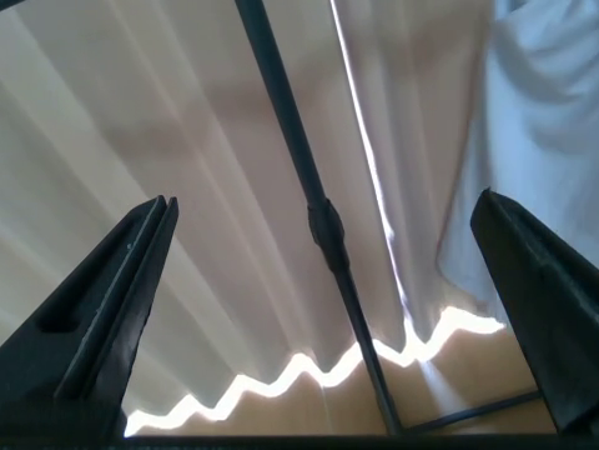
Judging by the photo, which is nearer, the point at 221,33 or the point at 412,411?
the point at 221,33

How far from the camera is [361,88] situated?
60.4 centimetres

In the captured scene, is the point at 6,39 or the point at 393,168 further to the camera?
the point at 393,168

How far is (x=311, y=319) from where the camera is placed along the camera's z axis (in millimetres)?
979

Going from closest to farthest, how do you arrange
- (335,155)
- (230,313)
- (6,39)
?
(6,39)
(335,155)
(230,313)

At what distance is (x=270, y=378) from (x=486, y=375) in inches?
22.76

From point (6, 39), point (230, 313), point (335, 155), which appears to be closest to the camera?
point (6, 39)

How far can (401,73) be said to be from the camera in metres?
0.614

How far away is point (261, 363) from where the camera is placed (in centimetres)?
111.5

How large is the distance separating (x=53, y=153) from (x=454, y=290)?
3.072 feet

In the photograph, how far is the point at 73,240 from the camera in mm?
723

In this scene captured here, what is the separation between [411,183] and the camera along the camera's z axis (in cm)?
75.4

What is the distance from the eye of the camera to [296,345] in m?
1.121

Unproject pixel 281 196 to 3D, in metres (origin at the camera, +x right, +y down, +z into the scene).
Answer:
(-0.034, -0.051, 0.734)

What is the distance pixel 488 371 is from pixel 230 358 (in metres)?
0.672

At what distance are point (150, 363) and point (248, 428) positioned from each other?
1.084 ft

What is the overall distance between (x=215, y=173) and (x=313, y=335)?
0.534m

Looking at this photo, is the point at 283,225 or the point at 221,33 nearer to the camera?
the point at 221,33

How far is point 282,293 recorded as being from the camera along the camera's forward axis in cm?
91.4

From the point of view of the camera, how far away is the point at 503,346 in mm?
1063

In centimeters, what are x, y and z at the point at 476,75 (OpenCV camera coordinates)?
(27.3, -23.2, 63.2)

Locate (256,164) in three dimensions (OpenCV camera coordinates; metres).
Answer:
(-0.072, -0.101, 0.675)

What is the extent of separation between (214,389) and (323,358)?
0.335 meters
